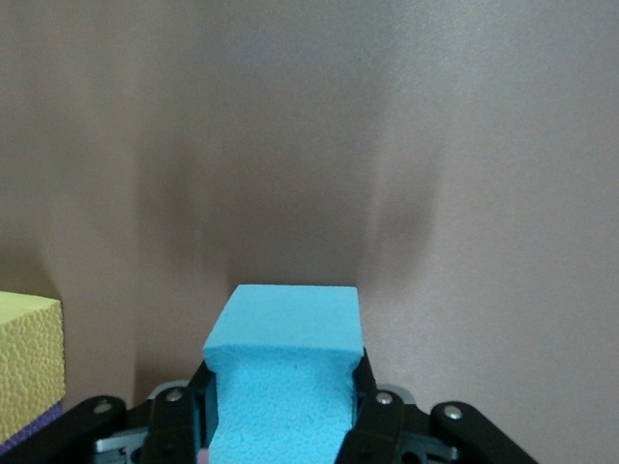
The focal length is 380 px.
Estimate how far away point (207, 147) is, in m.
0.182
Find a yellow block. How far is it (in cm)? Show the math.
Position in the image: (31, 319)
Edges: (32, 296), (32, 420)
Apparent span = 420 - 296 = 124 px
Actual span ≈ 6.4 cm
Distance = focal length × actual span / apparent span = 380 × 6.4 / 124 = 19.6 cm
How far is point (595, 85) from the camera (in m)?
0.161
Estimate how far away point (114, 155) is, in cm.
18.8
